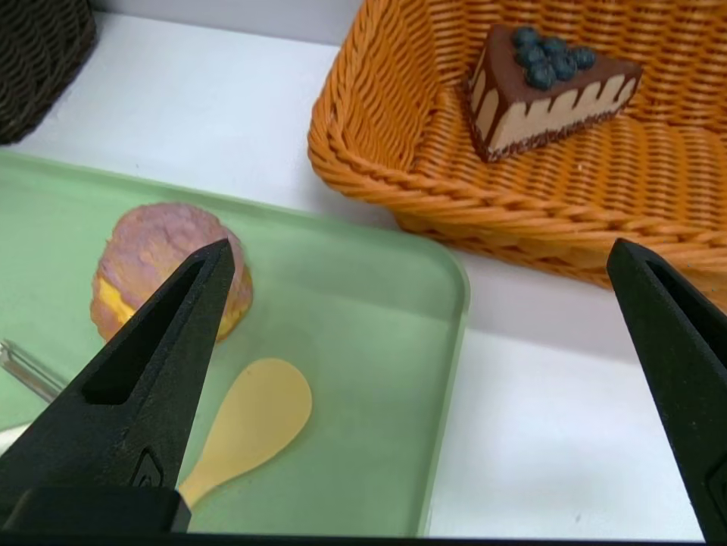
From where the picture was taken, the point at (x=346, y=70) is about 0.235m away.
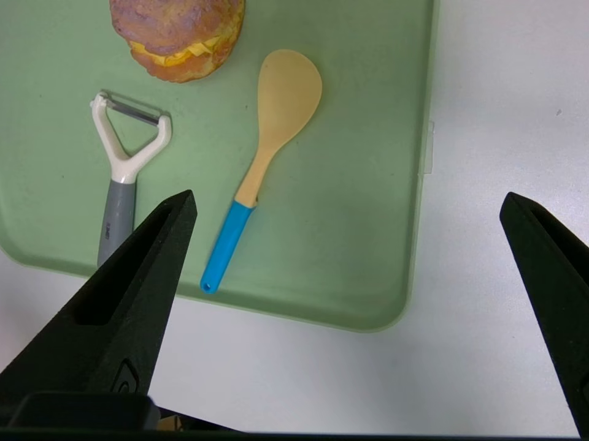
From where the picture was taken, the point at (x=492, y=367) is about 0.258m away.
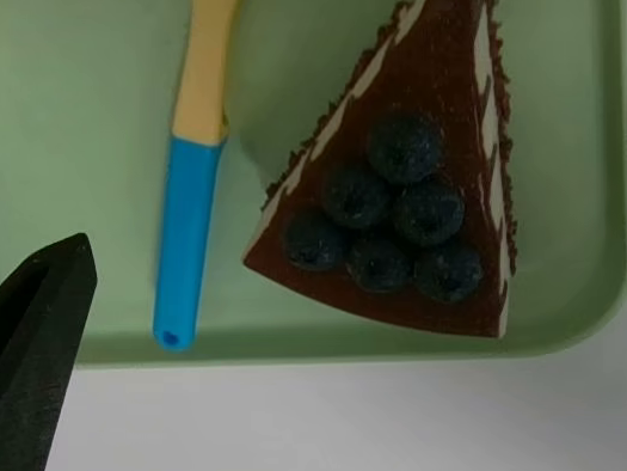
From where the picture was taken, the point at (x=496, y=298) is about 0.185m away.
